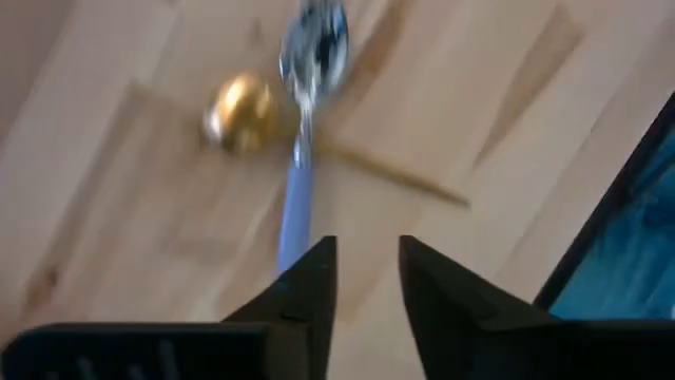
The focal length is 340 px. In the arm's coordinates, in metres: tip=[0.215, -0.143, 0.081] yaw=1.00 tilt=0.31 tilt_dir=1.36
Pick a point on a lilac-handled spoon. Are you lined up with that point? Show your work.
Lilac-handled spoon: pixel (301, 158)
Spot straight below the gripper: (313, 192)
Gap right in the image ≈ -0.007 m
Gap up in the image ≈ 0.018 m
Image right, in the arm's axes = (cos(yaw), sin(yaw)) = (cos(1.00), sin(1.00)) = (0.540, 0.841)
Image up, in the arm's axes = (-sin(yaw), cos(yaw)) = (-0.841, 0.540)
Move = gap right × image right + gap up × image up = -0.007 × (0.540, 0.841) + 0.018 × (-0.841, 0.540) = (-0.019, 0.004) m
Goal = tip + move = (0.215, -0.143) + (-0.019, 0.004) = (0.196, -0.139) m
Length of the move = √((-0.019)² + 0.004²) = 0.019 m
Lined up (within 0.02 m)? 0.019 < 0.02, so yes
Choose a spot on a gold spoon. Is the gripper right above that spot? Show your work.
Gold spoon: pixel (245, 111)
Spot straight below the gripper: (313, 192)
Gap right in the image ≈ -0.034 m
Gap up in the image ≈ 0.044 m
Image right, in the arm's axes = (cos(yaw), sin(yaw)) = (cos(1.00), sin(1.00)) = (0.540, 0.841)
Image up, in the arm's axes = (-sin(yaw), cos(yaw)) = (-0.841, 0.540)
Move = gap right × image right + gap up × image up = -0.034 × (0.540, 0.841) + 0.044 × (-0.841, 0.540) = (-0.055, -0.005) m
Goal = tip + move = (0.215, -0.143) + (-0.055, -0.005) = (0.160, -0.148) m
Length of the move = √((-0.055)² + (-0.005)²) = 0.055 m
Lined up (within 0.02 m)? 0.055 ≥ 0.02, so no
